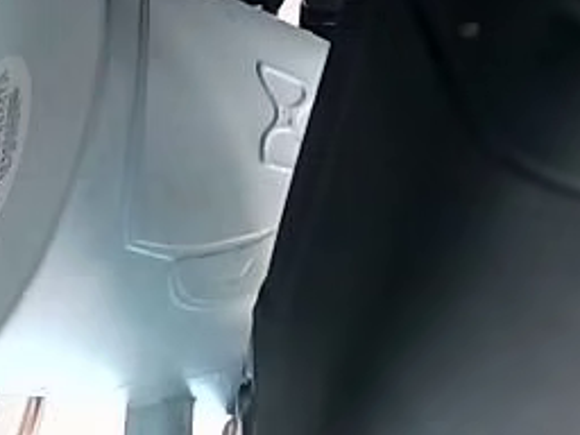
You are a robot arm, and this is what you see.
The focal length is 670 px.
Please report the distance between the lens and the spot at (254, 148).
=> Approx. 9.1 centimeters
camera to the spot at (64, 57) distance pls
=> Approx. 8.3 centimeters
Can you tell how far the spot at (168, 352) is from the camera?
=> Approx. 9.0 centimeters
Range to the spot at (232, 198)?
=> Approx. 8.8 centimeters
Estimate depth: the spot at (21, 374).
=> Approx. 8.8 centimeters
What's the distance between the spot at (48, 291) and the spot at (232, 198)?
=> Approx. 2.6 centimeters
